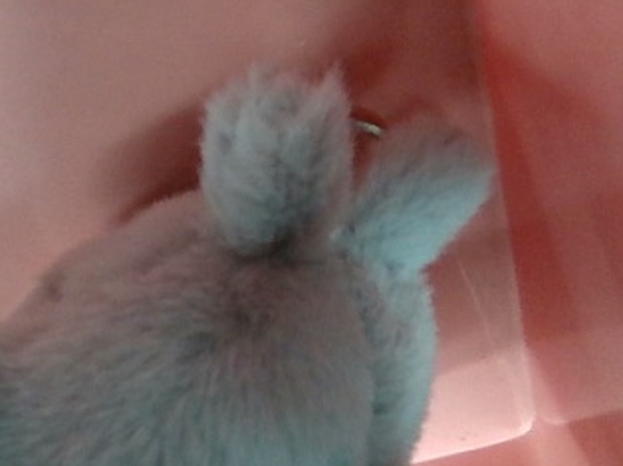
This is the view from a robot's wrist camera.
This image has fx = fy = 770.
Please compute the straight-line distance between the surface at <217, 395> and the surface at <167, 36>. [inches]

2.3 in.

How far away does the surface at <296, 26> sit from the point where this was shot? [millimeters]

127 mm.

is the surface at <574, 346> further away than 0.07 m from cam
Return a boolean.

True

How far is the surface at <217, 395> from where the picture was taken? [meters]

0.106 m.

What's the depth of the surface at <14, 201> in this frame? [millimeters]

144 mm.

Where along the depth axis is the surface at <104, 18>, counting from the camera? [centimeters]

12.2 cm.

